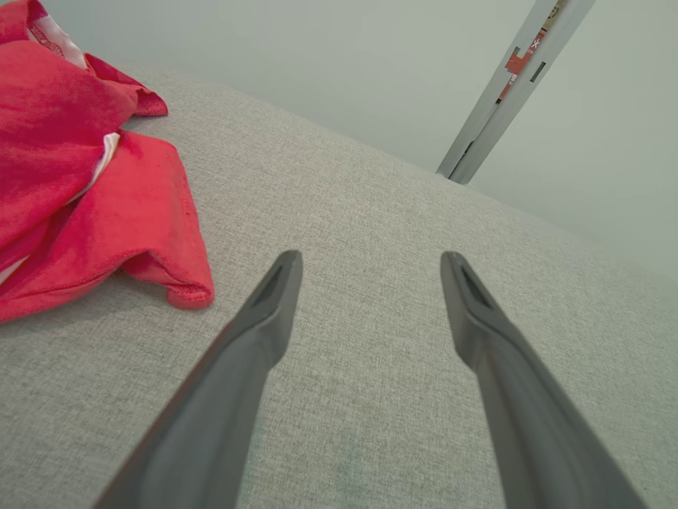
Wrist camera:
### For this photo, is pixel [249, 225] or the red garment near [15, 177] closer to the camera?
The red garment near [15, 177] sits closer.

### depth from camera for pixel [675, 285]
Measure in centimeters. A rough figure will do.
Estimated at 44 centimeters.

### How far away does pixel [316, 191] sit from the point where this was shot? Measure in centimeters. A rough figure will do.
It's about 29 centimeters away.

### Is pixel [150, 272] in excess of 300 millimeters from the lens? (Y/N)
N

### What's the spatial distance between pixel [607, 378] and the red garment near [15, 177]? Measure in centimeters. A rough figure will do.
Around 39 centimeters, point to point.

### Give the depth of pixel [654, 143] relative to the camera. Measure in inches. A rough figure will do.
Its depth is about 23 inches.

